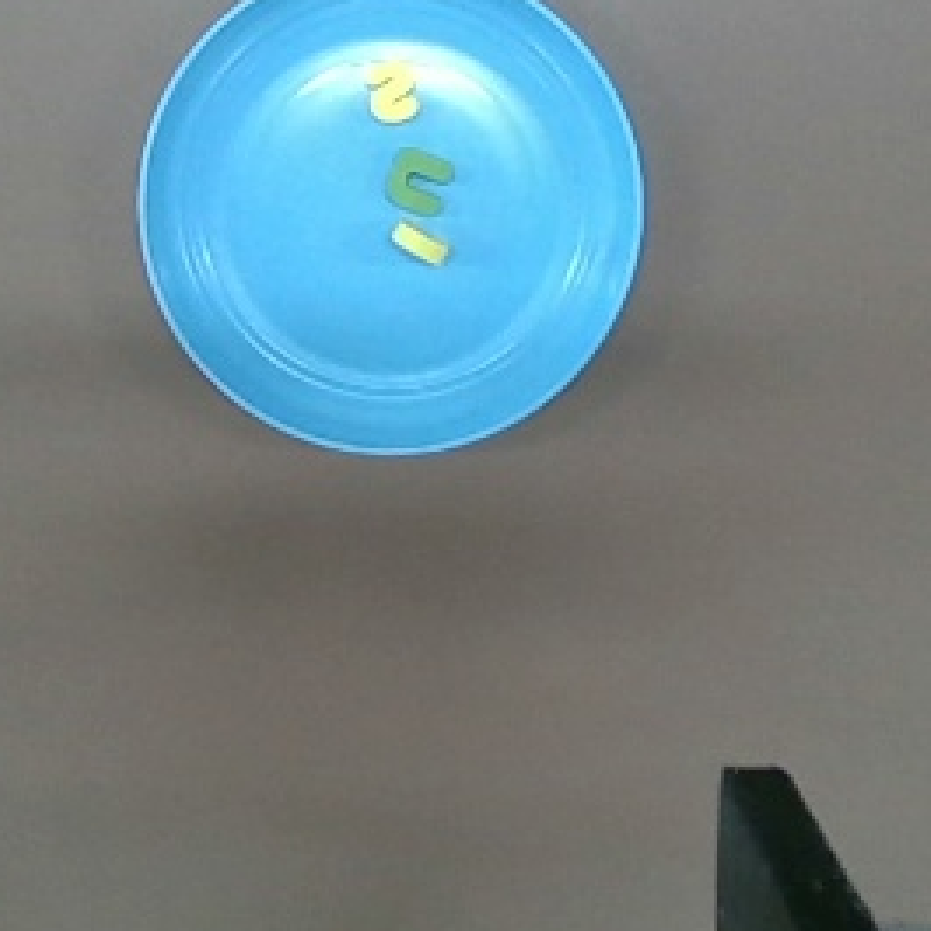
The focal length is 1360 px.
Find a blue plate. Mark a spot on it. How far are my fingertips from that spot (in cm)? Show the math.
Where the fingertips would meet: pixel (324, 797), depth ≈ 16.4 cm
Blue plate: pixel (288, 309), depth ≈ 55.3 cm
Forward = object depth − fingertip depth = 55.3 − 16.4 = 38.9 cm
Right of the fingertips ≈ -3.9 cm
Down from the fingertips ≈ -5.2 cm
Total distance = √(forward² + right² + down²) = √(38.9² + (-3.9)² + (-5.2)²) = 39.4 cm
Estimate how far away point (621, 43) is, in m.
0.546
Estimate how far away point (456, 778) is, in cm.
59.8
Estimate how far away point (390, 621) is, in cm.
58.6
